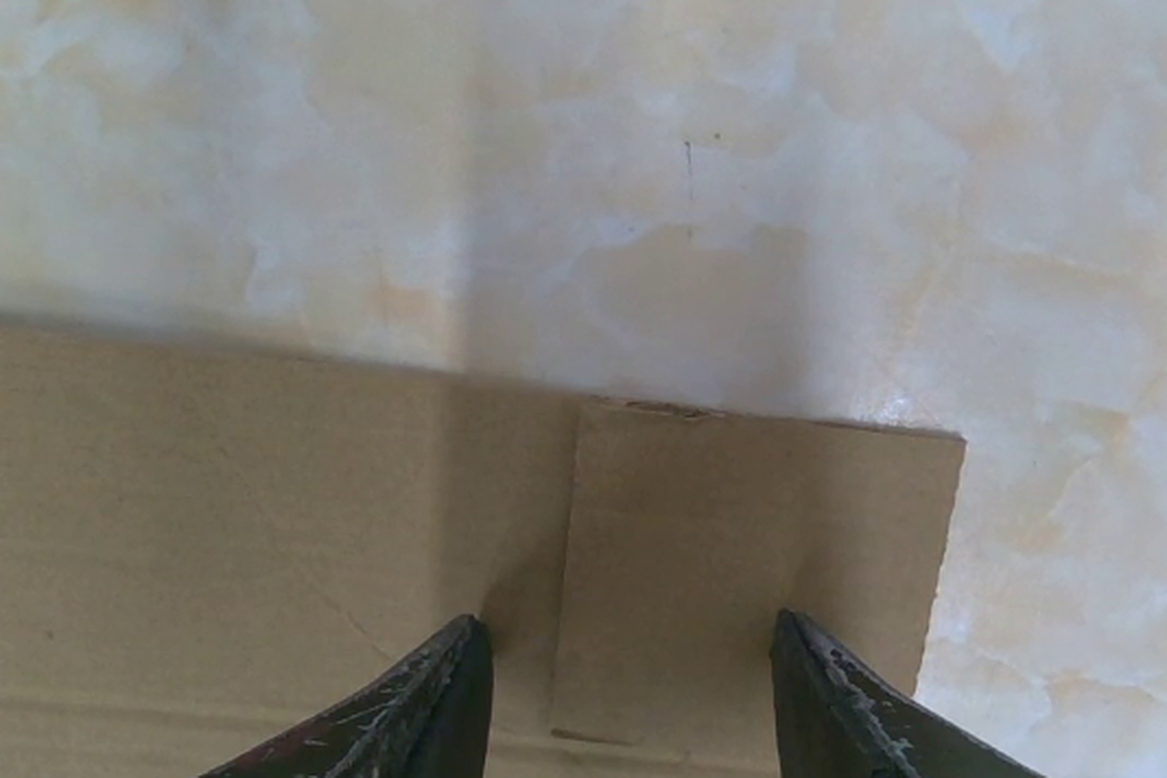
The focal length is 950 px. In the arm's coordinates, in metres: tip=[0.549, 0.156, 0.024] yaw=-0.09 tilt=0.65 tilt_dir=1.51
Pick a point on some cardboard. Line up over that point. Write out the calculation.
Cardboard: at (99, 545)
Where the gripper would land: (632, 624)
Gap right in the image ≈ -0.084 m
Gap up in the image ≈ 0.012 m
Image right, in the arm's axes = (cos(yaw), sin(yaw)) = (cos(-0.09), sin(-0.09)) = (0.996, -0.090)
Image up, in the arm's axes = (-sin(yaw), cos(yaw)) = (0.090, 0.996)
Move = gap right · image right + gap up · image up = -0.084 · (0.996, -0.090) + 0.012 · (0.090, 0.996) = (-0.083, 0.020) m
Target = tip + move = (0.549, 0.156) + (-0.083, 0.020) = (0.466, 0.176) m
Length of the move = √((-0.083)² + 0.020²) = 0.085 m
Lined up to begin with (within 0.02 m)? 0.085 ≥ 0.02, so no
